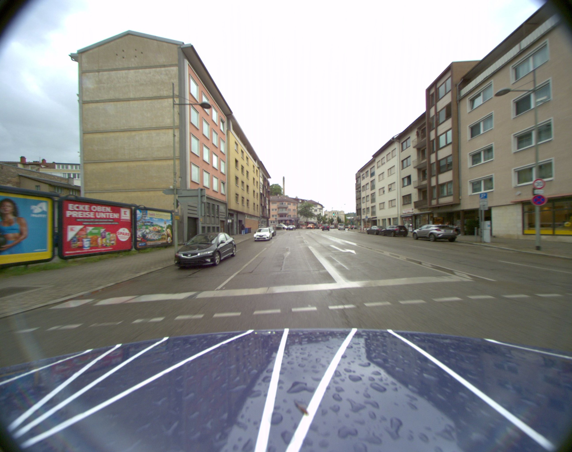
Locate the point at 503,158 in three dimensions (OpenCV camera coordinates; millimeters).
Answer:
(18522, -5976, 17168)

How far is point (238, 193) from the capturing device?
3231cm

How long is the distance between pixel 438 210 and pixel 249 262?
25.9 m

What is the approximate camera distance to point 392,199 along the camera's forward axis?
36.5 metres

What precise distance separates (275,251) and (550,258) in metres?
13.7

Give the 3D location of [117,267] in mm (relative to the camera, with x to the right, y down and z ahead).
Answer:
(-7944, 1842, 9400)

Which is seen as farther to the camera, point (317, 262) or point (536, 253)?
point (536, 253)

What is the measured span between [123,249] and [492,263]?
18.2 metres

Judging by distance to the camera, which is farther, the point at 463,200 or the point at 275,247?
the point at 463,200

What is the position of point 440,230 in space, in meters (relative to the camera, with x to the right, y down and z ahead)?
(13.01, 0.23, 17.08)

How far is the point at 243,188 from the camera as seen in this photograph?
118 feet

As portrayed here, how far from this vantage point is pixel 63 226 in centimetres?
891

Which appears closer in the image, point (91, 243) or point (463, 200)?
point (91, 243)

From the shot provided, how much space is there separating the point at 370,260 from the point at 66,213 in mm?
13663

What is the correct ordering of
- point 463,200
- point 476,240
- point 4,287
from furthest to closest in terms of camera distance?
point 463,200
point 476,240
point 4,287

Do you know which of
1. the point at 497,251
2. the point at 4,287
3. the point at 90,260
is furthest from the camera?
the point at 497,251

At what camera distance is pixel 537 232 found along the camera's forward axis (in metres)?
14.9

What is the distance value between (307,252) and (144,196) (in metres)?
16.1

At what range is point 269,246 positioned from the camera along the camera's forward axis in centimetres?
1736

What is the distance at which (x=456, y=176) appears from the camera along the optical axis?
847 inches

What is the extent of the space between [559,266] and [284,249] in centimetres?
1254

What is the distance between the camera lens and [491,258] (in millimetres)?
9117

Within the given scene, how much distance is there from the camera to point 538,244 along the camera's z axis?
523 inches
